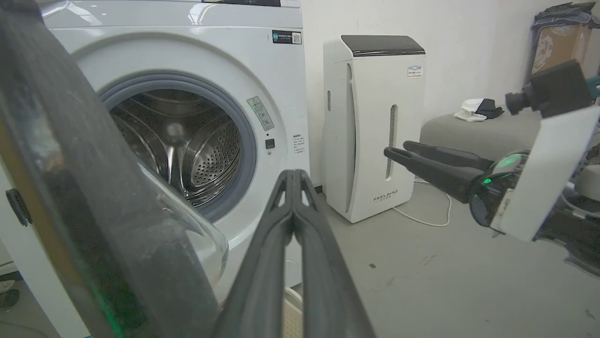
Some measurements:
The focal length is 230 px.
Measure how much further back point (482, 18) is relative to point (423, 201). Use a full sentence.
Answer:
With point (423, 201) set to zero depth, point (482, 18) sits at 27.0 cm.
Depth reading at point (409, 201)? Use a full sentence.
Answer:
In camera coordinates, point (409, 201) has a depth of 115.8 cm.
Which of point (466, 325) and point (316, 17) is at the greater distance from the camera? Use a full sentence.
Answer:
Depth comparison of point (466, 325) and point (316, 17): the farther is point (316, 17).
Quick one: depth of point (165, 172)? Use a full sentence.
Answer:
The estimated depth of point (165, 172) from the camera is 79.0 cm.
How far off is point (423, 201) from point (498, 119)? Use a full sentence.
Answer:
From point (498, 119) to point (423, 201) it is 60.4 cm.
